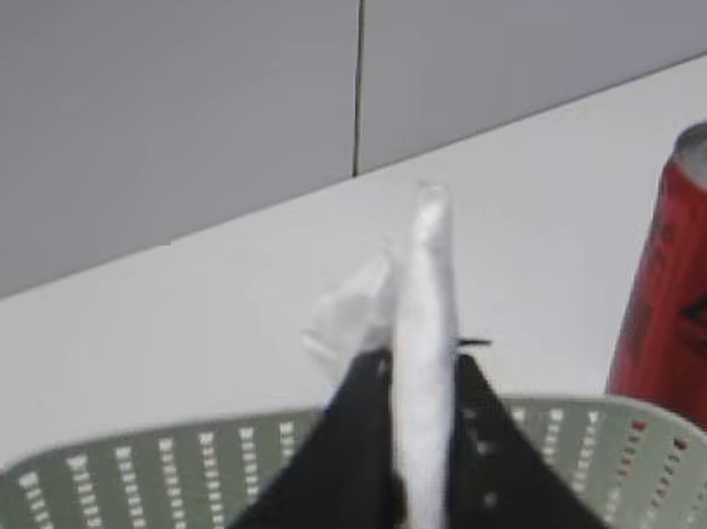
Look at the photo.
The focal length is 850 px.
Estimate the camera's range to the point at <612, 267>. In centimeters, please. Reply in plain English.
The depth of the point at <612, 267> is 43.8 centimeters.
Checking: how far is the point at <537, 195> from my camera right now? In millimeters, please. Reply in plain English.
Measured from the camera, the point at <537, 195> is 486 millimeters away.
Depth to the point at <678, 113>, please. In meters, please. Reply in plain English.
Looking through the camera, the point at <678, 113> is about 0.564 meters away.
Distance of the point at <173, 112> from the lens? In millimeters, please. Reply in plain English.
The depth of the point at <173, 112> is 402 millimeters.
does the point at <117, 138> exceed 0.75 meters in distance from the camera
no
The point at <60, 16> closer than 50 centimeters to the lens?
yes
